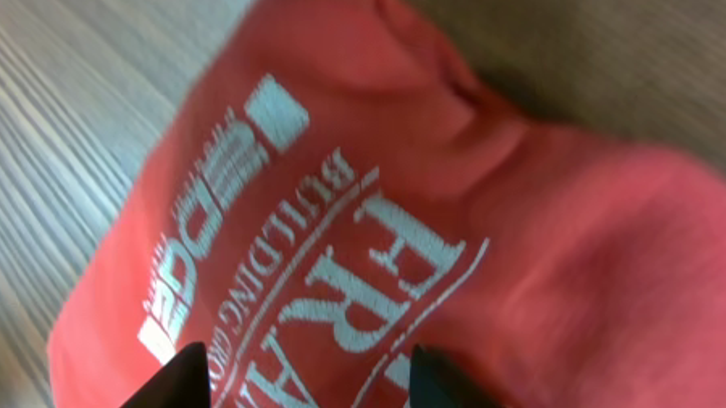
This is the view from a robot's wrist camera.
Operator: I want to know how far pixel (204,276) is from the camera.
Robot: 142 mm, roughly.
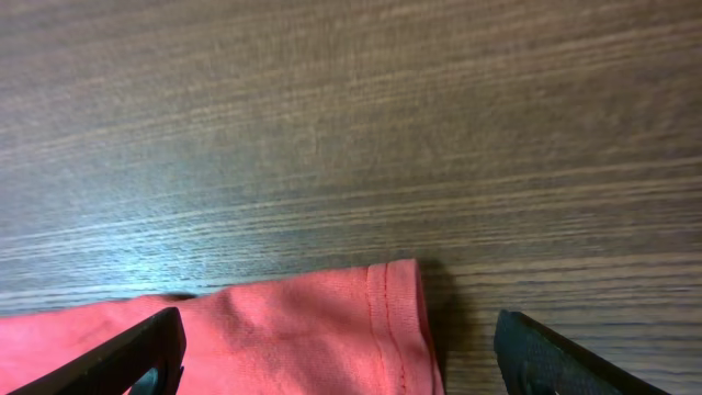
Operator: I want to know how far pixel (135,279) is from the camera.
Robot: 139 mm, roughly.
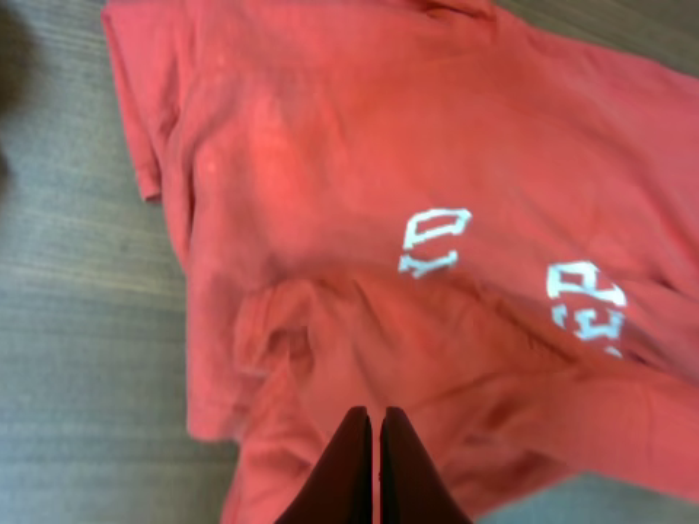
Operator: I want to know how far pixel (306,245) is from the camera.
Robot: 262 mm, roughly.
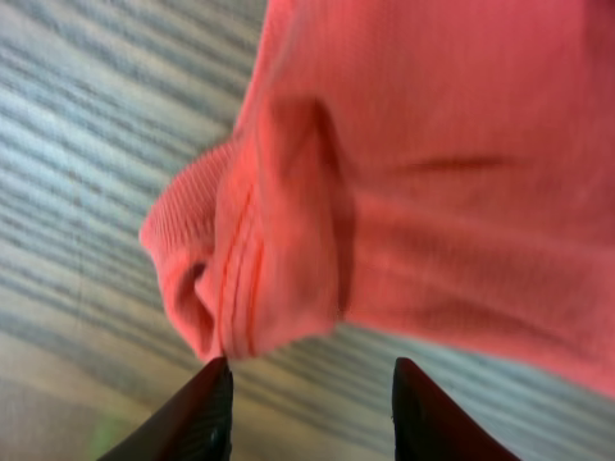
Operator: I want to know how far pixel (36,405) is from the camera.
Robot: 163 mm, roughly.
